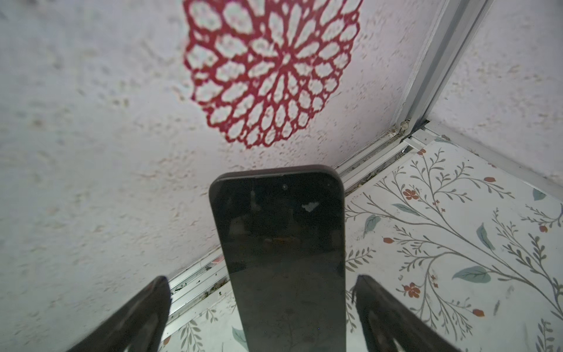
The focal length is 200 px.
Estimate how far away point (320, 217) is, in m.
0.100
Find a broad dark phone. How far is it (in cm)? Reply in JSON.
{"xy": [278, 209], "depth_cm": 10.2}
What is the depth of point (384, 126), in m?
0.350
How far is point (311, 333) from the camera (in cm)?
13.0
